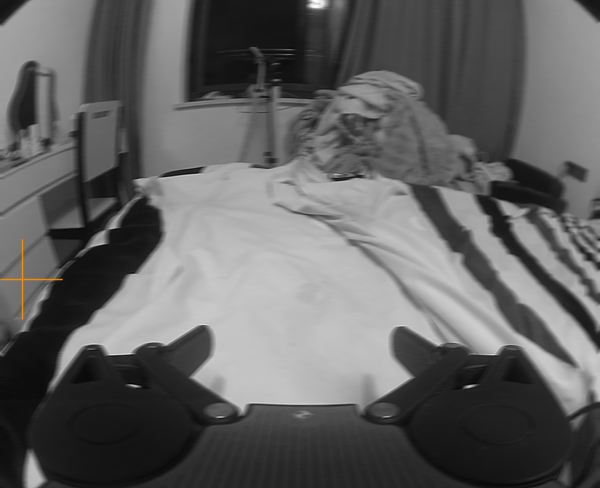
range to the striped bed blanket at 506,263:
43.8 cm.
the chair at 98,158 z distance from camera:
93.8 cm.
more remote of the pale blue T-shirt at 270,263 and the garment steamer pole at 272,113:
The garment steamer pole.
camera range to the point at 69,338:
18.6 cm.
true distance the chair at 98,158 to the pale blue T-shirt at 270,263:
115.7 cm.
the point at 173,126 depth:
150.4 cm.
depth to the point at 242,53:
139.7 cm.
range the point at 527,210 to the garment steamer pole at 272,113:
118.8 cm.
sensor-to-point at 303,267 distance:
33.1 cm.
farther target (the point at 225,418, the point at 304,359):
The point at 304,359.
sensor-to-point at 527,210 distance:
62.1 cm.
